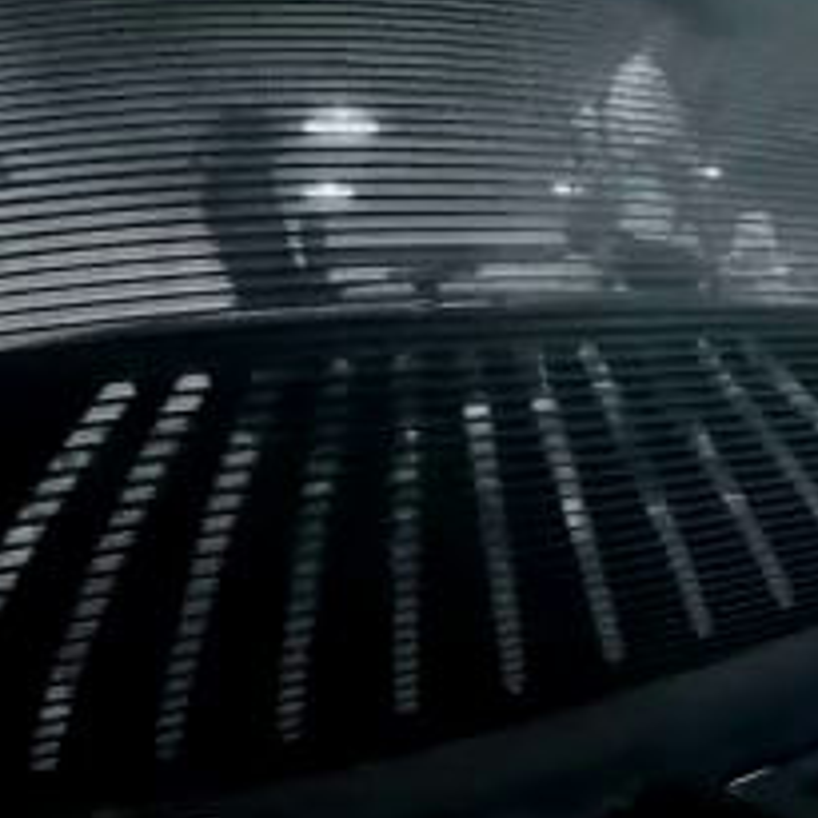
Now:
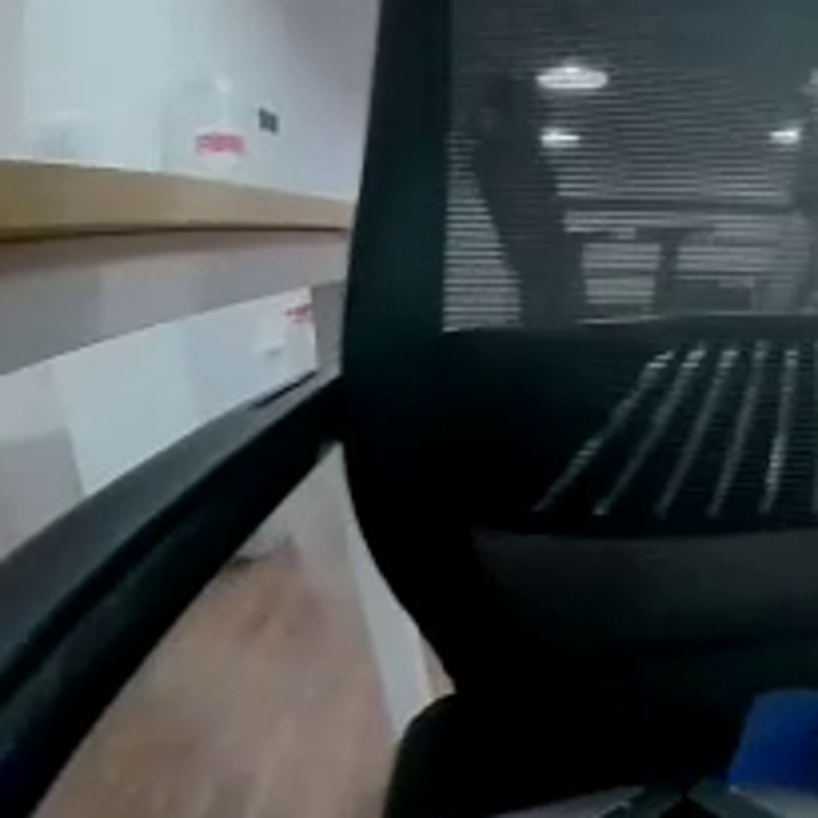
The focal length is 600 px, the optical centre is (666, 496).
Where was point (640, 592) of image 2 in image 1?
out of view
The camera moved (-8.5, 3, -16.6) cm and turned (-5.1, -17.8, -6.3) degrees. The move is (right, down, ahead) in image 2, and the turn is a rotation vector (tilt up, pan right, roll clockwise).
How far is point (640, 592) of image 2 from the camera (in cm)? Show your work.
In image 1: out of view, so can't triangulate
Depth ~ 34.7 cm
